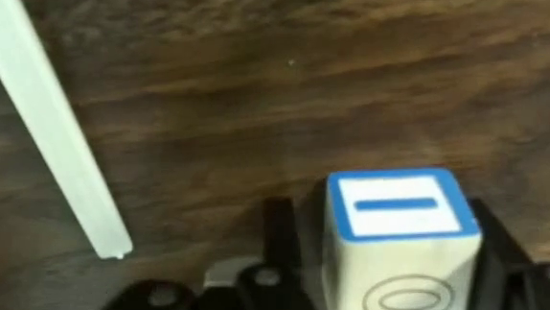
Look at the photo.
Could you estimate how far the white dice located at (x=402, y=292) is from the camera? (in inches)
It's about 5.9 inches away.
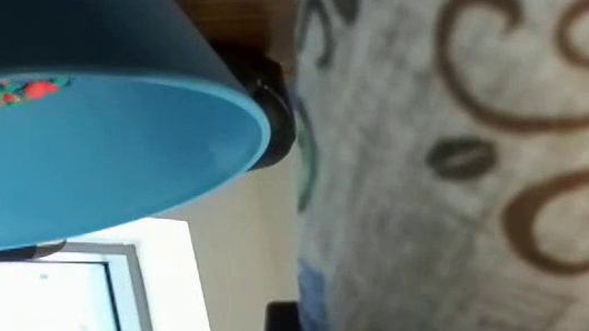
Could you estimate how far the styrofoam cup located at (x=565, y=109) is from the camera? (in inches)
It's about 3.0 inches away.
